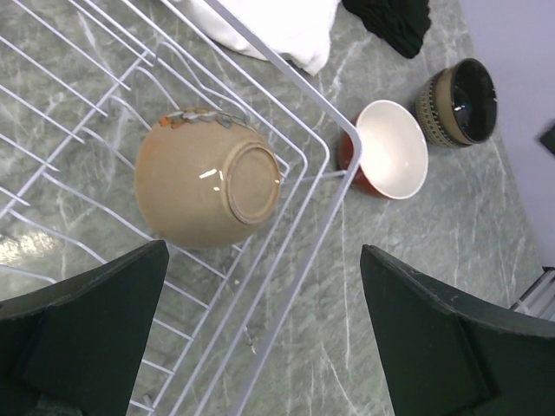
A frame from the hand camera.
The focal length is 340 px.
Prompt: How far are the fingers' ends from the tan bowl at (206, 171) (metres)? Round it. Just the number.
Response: 0.09

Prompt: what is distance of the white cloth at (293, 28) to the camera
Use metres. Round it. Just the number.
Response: 0.37

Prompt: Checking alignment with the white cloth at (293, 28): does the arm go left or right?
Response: right

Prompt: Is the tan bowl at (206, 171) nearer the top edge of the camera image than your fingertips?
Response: yes

